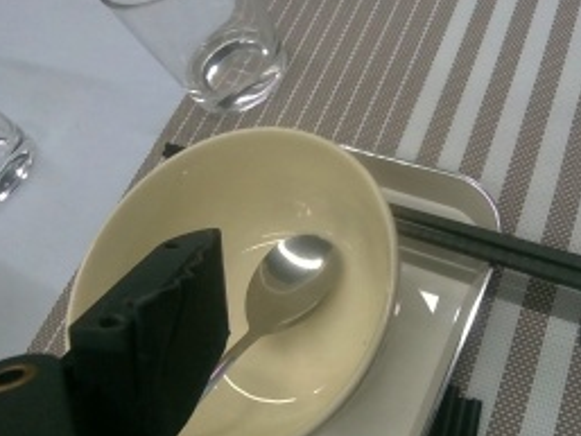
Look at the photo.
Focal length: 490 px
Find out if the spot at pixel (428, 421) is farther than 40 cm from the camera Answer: No.
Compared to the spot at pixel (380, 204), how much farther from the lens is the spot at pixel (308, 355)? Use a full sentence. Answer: Behind the spot at pixel (380, 204), at a greater camera distance, sits the spot at pixel (308, 355), by 4.8 cm.
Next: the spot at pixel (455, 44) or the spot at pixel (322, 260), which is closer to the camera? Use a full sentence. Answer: Of the spot at pixel (455, 44) and the spot at pixel (322, 260), the shallower in depth is the spot at pixel (322, 260).
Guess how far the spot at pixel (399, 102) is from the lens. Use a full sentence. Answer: The spot at pixel (399, 102) has a depth from the camera of 26.1 cm.
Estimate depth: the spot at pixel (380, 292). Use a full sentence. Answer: The spot at pixel (380, 292) appears at a camera distance of 19.1 cm.
